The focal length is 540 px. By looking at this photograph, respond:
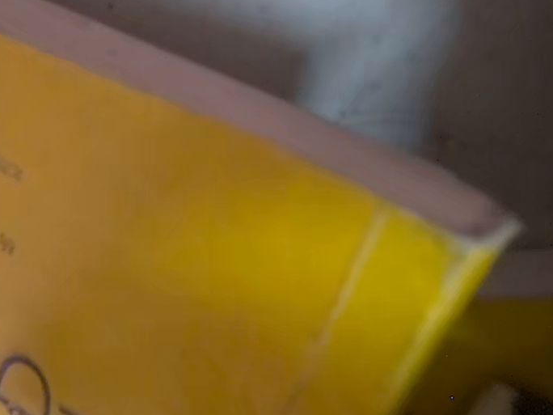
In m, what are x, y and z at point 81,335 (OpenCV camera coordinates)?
(-0.028, 0.018, 0.075)

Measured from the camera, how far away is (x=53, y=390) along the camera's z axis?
8.0cm

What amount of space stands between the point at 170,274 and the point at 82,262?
0.013 meters

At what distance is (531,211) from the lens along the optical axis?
3.60 inches

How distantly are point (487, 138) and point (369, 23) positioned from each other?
0.022 metres

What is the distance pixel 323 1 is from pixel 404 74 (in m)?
0.015

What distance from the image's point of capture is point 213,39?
0.297 ft

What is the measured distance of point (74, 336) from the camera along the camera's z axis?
0.076 meters

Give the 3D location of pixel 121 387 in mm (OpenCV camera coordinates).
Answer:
(-22, 24, 76)

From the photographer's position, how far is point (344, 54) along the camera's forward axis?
0.290ft

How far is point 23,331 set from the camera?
0.257 feet

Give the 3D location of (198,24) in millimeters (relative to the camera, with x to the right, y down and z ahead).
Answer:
(-13, -29, 90)

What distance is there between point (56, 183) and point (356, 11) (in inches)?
1.96

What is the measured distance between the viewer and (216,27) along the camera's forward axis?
9.0 cm

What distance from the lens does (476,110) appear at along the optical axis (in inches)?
3.47

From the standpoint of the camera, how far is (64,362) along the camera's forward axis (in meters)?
0.078
